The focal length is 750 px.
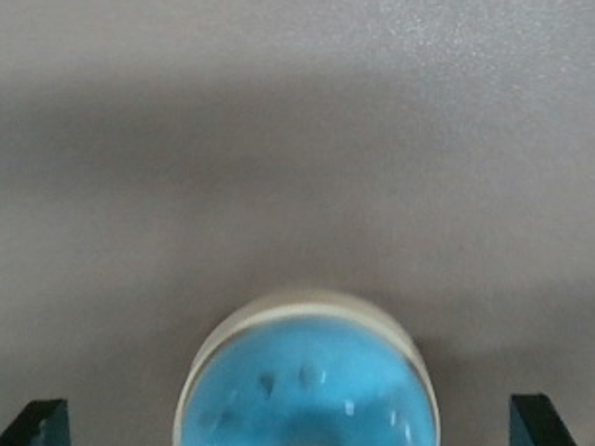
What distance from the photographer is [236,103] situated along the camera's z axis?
0.596ft

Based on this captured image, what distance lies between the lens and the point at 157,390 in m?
0.195

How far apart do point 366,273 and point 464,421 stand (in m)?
0.046

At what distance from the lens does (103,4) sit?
0.179 metres

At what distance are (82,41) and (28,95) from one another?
0.062 feet

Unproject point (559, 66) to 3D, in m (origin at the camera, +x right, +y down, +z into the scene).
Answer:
(0.064, -0.038, 0.177)

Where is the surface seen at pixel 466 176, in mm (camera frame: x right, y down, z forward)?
(42, -12, 183)

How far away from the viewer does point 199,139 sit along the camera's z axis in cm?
18.4

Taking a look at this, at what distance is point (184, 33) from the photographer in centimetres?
17.9

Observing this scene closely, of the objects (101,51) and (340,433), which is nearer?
(340,433)

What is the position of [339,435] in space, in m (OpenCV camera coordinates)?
(0.008, 0.041, 0.152)

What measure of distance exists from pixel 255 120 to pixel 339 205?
29 mm

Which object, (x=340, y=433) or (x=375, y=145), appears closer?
(x=340, y=433)

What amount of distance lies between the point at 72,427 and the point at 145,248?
5.0 centimetres

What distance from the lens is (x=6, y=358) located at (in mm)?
195

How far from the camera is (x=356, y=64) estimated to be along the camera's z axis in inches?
7.04

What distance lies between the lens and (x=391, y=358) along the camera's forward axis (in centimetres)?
16.1

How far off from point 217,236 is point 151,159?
0.98 inches

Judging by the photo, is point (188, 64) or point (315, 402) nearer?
point (315, 402)

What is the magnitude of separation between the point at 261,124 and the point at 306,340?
5.4cm

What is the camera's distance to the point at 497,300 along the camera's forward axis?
0.617 ft
